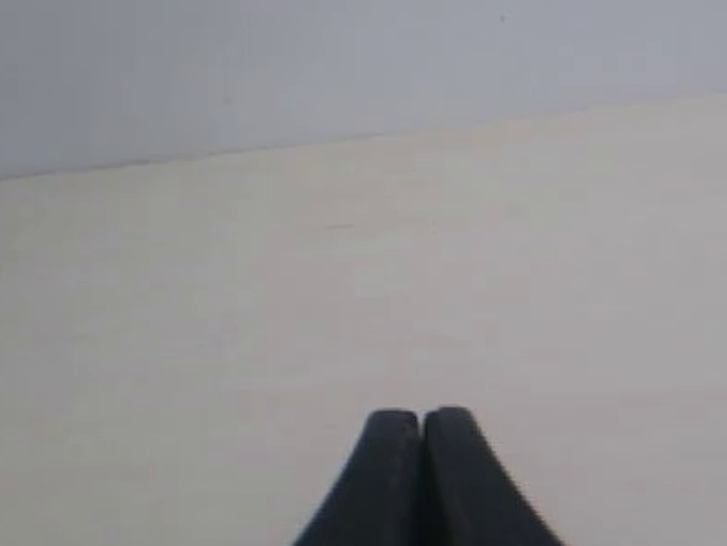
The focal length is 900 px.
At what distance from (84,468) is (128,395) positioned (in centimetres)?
4.9

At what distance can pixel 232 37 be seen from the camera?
65.3 cm

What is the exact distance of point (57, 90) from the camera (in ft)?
2.223

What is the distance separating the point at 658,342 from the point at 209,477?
0.720 ft

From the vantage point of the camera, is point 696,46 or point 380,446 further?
point 696,46

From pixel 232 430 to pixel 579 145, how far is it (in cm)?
34.0

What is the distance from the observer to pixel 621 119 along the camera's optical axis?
2.161 ft

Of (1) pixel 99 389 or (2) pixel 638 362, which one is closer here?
(2) pixel 638 362

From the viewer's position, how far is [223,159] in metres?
0.693

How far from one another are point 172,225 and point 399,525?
1.778 ft

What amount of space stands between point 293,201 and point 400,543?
537mm

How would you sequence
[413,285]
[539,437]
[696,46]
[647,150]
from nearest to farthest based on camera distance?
[539,437]
[413,285]
[647,150]
[696,46]

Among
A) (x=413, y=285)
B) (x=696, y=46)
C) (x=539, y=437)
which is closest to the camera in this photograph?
(x=539, y=437)

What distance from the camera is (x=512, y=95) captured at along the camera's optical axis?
675 millimetres

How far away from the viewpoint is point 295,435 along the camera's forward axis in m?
0.416

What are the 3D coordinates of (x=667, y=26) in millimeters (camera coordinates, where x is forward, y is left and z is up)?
(645, -223, 181)

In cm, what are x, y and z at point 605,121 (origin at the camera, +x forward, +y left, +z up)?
(65.9, -18.0, 11.3)

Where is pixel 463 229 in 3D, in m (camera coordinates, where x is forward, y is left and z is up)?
(0.552, -0.061, 0.027)

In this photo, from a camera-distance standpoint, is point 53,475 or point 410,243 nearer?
point 53,475

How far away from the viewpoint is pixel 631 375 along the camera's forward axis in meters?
0.417

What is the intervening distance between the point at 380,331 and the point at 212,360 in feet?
0.289

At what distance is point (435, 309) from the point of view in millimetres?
483

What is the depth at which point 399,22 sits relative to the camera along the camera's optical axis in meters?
0.646
